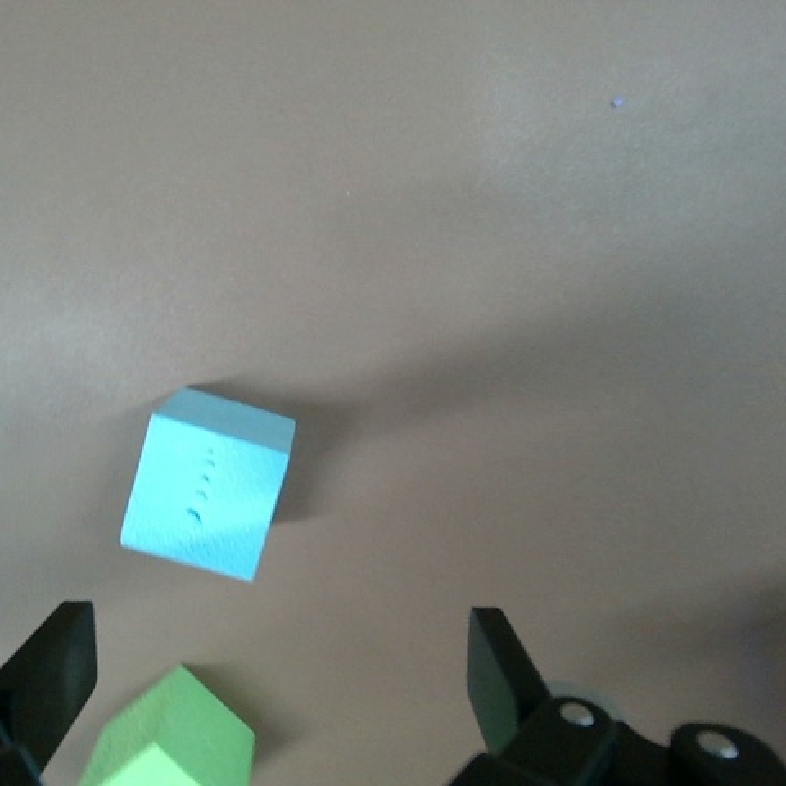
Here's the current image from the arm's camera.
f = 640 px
How far above or below the gripper's pointing line does the light blue cube @ (207, 487) sit in the in-hand camera? Tell me briefly.
Answer:
1.7 centimeters up.
How far above or below the gripper's pointing line does the green cube @ (176, 745) sit in the in-hand camera? Tell me briefly.
Answer:
11.4 centimeters down.
How far to go forward till I'm level with the light blue cube @ (207, 487)? Tell me briefly.
Answer:
10.2 centimeters more.
